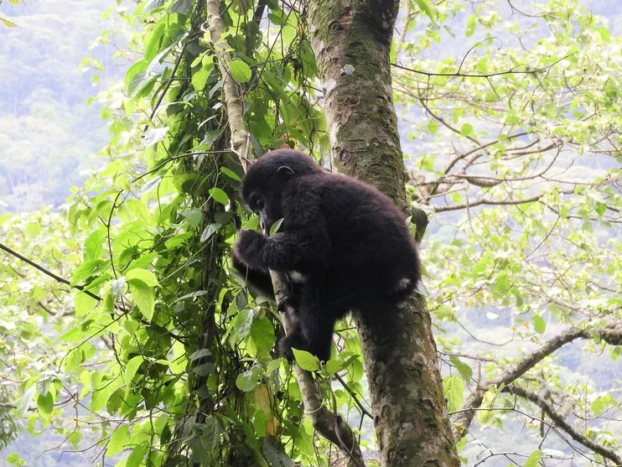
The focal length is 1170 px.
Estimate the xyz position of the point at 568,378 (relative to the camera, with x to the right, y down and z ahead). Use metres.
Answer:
(3.40, 1.91, 15.45)

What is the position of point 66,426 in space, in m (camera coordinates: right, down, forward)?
(-2.27, 1.79, 10.90)

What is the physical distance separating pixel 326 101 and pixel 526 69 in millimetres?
5982

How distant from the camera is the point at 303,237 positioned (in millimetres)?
4844

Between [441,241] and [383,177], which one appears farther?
[441,241]

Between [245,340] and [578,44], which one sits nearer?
[245,340]

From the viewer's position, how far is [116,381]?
4998 mm

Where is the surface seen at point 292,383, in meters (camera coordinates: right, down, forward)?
(-0.08, 0.68, 5.27)

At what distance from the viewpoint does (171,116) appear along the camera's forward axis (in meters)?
6.30

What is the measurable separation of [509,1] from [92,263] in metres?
9.06

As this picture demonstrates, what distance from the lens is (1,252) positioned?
12.3 metres

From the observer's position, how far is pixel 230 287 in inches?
200

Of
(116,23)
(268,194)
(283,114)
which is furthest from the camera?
(116,23)

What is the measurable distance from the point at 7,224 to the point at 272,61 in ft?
24.9

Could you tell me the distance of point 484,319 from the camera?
20314 millimetres

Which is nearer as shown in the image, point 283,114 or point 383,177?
point 383,177

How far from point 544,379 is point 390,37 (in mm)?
8806

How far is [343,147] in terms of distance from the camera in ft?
15.9

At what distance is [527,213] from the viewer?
1241 centimetres

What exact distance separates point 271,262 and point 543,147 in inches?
404

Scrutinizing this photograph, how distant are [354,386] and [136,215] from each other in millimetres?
1256

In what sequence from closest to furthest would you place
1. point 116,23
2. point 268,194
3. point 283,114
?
1. point 268,194
2. point 283,114
3. point 116,23

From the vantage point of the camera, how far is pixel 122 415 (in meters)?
5.12
